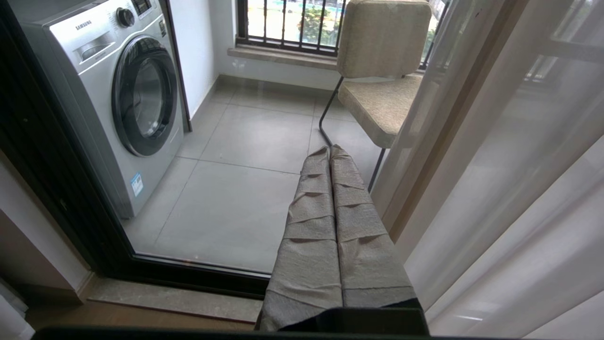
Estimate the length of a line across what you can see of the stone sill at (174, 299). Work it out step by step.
True size ~ 7.6 cm
Opposite edges: (173, 311), (176, 288)
Size in pixels = sqrt((176 - 173)**2 + (311 - 288)**2) = 23 px
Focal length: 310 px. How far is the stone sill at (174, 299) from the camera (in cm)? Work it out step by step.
Depth = focal length * true size / size in pixels = 310 * 7.6 / 23 = 102.4 cm
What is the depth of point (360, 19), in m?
1.45
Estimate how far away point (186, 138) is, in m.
1.68
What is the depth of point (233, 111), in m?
1.88
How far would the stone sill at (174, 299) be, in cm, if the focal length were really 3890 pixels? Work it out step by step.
Depth = focal length * true size / size in pixels = 3890 * 7.6 / 23 = 1285.4 cm
